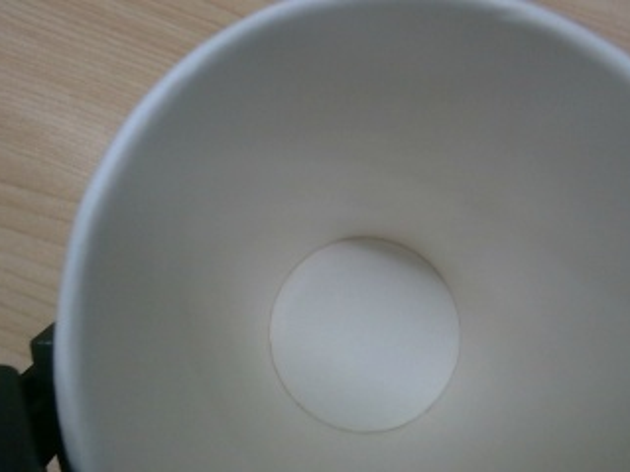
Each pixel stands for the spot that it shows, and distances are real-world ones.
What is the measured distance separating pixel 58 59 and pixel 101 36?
0.018 m

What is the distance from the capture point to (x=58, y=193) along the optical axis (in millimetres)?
152

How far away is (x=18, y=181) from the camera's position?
154mm

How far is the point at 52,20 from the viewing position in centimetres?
17.1

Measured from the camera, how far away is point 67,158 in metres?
0.156

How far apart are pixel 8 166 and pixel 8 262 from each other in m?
0.035

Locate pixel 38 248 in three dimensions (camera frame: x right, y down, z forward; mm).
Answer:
(-92, 4, 147)

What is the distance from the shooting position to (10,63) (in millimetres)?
166

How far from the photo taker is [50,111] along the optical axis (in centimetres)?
16.1

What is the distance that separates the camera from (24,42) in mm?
169

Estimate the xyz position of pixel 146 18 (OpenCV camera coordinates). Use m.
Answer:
(-0.066, -0.085, 0.171)

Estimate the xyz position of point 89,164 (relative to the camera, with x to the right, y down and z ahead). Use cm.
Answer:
(-7.9, -2.5, 15.5)

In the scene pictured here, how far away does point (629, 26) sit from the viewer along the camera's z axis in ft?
0.549

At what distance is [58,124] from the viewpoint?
15.9 centimetres
